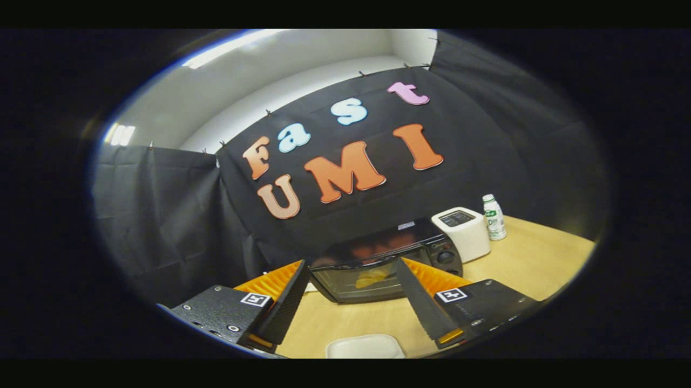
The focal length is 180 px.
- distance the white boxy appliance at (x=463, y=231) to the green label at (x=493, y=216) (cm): 15.0
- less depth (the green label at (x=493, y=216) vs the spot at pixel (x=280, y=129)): green label at (x=493, y=216)
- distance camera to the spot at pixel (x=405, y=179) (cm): 80.5
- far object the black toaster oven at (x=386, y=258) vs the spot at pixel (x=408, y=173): spot at pixel (x=408, y=173)
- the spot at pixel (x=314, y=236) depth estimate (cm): 96.1
